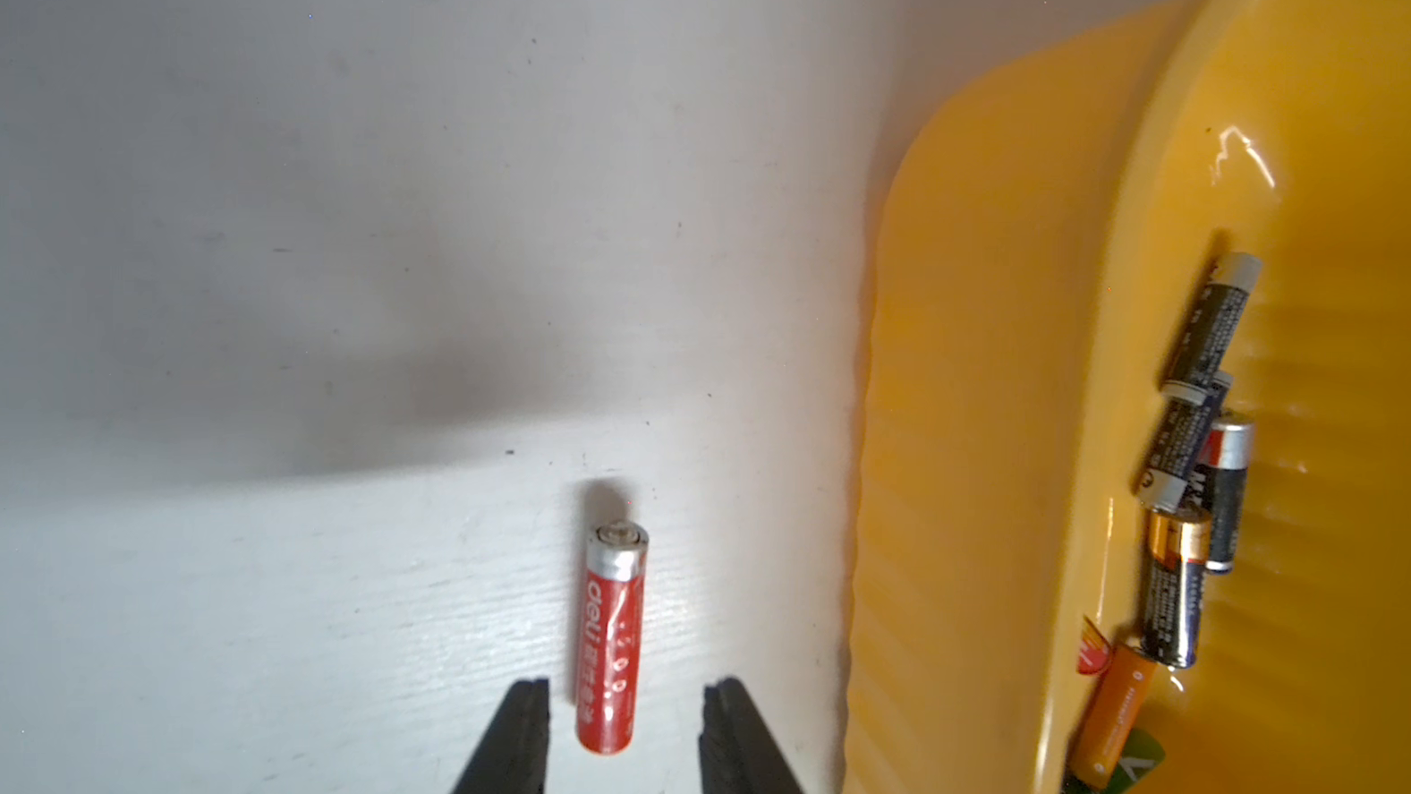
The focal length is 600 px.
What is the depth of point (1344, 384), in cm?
16.9
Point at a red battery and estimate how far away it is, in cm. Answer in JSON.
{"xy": [611, 643], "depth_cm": 12.9}
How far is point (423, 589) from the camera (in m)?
0.128
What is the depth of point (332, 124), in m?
0.107
